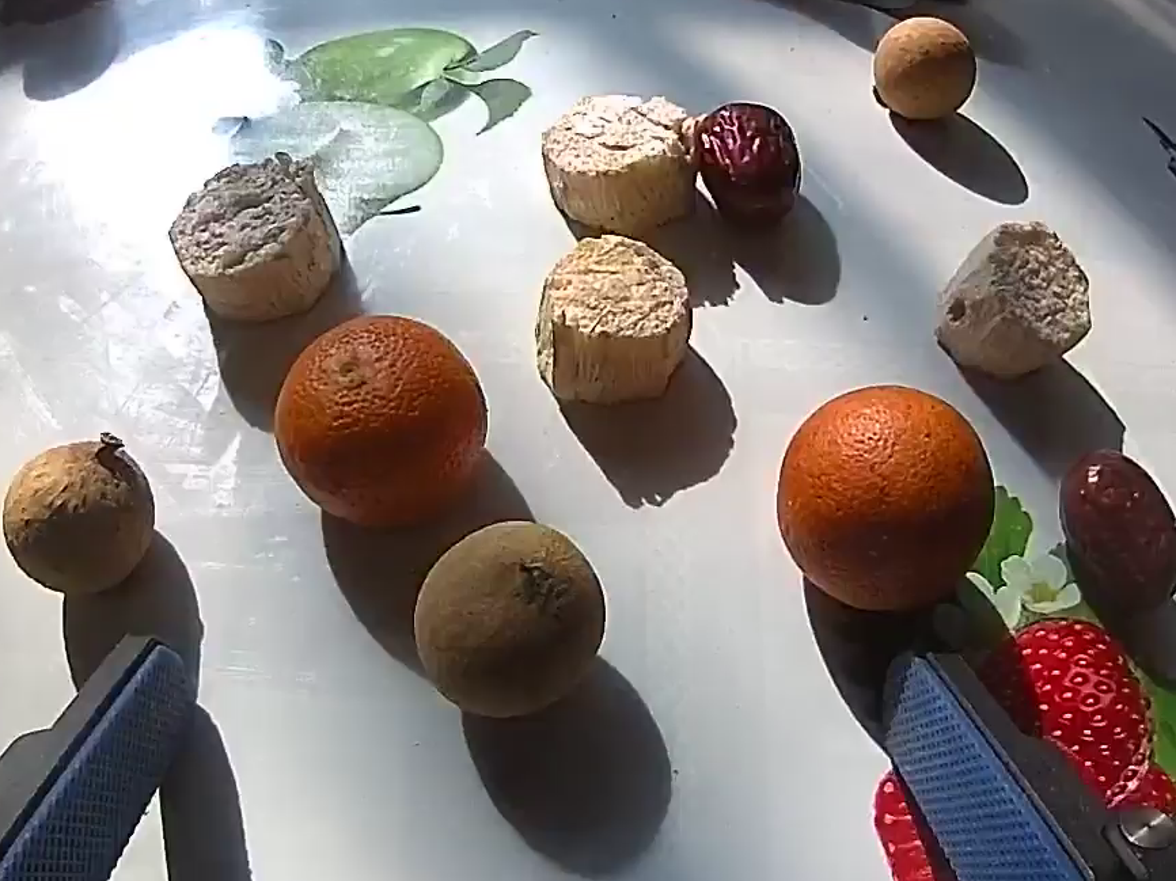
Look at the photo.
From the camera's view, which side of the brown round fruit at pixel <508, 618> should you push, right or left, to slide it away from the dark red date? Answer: Right.
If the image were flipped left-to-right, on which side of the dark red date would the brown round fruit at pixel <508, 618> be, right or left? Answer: Right.
